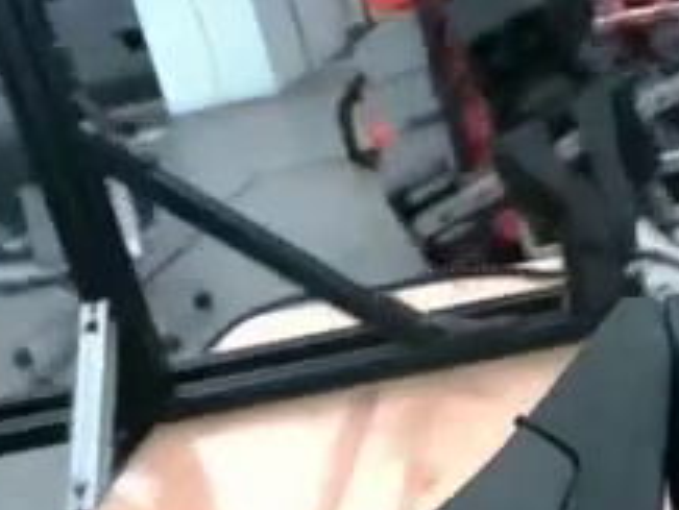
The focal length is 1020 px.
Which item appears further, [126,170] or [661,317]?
[126,170]

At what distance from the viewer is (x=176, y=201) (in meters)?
0.740

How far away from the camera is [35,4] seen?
0.713m

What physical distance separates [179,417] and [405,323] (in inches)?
7.14

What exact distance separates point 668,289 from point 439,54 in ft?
6.239

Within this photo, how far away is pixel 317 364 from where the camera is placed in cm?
77.3

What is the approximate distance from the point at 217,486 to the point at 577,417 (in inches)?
24.89

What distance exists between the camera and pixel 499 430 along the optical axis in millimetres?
640

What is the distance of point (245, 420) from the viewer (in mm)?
768

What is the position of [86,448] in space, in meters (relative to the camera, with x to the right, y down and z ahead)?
(-0.161, 0.126, 0.734)

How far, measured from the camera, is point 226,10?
4.614m

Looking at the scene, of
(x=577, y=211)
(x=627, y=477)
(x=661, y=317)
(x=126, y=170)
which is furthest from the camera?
(x=126, y=170)

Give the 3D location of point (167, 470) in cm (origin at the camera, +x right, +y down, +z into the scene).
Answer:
(-10.8, 14.1, 72.6)

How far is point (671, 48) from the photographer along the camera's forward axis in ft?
6.554

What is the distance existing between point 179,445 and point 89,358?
0.088m

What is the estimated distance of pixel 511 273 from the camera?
0.843 m

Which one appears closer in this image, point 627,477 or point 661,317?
point 627,477

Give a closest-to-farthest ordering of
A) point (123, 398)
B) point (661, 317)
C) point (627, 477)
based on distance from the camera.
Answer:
point (627, 477)
point (661, 317)
point (123, 398)

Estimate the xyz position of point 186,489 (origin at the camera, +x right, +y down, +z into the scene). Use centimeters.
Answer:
(-9.2, 14.7, 69.5)

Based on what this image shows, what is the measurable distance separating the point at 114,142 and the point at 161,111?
13.364 ft

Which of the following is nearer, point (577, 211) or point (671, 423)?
point (671, 423)

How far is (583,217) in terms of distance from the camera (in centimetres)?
45.2

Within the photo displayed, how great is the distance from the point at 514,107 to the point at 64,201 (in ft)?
1.229
